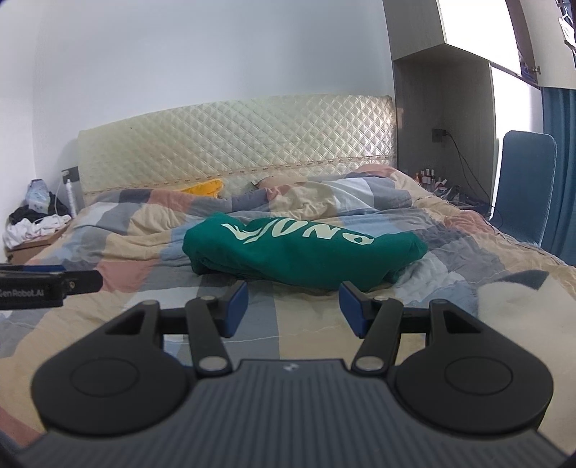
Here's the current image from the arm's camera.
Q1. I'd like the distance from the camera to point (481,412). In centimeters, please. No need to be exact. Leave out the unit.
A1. 3

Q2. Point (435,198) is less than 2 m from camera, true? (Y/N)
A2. Y.

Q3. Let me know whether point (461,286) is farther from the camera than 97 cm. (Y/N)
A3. N.

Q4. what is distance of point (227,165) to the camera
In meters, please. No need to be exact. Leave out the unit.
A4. 1.28

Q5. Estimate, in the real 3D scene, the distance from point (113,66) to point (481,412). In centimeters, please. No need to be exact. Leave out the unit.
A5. 178

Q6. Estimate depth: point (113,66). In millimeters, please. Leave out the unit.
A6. 1089

